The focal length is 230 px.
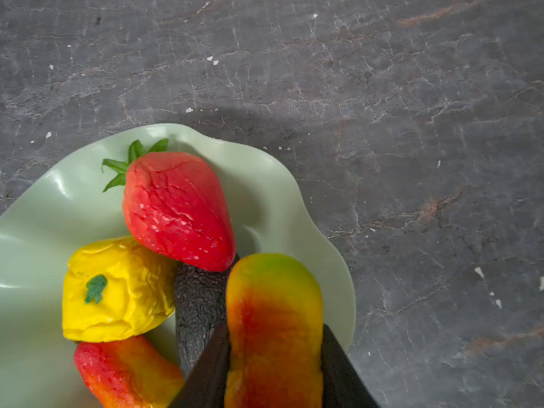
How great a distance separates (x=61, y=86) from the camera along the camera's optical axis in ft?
0.76

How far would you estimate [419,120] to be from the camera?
20.0 cm

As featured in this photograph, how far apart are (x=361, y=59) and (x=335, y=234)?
6.15 inches

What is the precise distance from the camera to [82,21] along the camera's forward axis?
0.24 m

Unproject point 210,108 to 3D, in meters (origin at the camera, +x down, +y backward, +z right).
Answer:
(-0.084, -0.216, -0.057)

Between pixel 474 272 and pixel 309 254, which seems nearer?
pixel 309 254

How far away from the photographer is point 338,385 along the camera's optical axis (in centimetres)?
6.3

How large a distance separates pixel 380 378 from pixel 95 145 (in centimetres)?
24.8

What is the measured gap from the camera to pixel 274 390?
0.07 meters

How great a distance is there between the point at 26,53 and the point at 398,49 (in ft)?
1.22

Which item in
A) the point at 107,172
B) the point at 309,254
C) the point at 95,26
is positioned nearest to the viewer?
the point at 309,254

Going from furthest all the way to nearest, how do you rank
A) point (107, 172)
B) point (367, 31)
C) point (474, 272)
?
1. point (367, 31)
2. point (474, 272)
3. point (107, 172)

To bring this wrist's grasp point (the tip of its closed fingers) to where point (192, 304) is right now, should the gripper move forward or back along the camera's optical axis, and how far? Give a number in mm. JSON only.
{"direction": "forward", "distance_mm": 41}

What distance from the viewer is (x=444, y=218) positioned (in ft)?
0.61

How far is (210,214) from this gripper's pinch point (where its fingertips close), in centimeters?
6.4

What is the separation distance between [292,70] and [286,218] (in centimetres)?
14.8

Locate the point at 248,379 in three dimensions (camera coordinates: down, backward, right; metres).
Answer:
(0.051, -0.072, -0.007)

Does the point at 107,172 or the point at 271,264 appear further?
the point at 107,172

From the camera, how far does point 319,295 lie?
0.09 meters

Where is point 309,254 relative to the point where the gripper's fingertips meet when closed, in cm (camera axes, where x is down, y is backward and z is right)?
(-2.2, -3.9, 2.0)

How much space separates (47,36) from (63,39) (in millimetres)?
19

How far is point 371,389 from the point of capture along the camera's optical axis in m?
0.17

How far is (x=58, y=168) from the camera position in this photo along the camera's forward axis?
15.0 centimetres

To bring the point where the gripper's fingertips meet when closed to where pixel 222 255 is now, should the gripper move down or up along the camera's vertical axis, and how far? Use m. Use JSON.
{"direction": "up", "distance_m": 0.023}

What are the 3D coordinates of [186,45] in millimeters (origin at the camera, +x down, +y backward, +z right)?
(-147, -229, -84)

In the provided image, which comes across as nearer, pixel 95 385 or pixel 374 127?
pixel 95 385

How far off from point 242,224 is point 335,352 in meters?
0.11
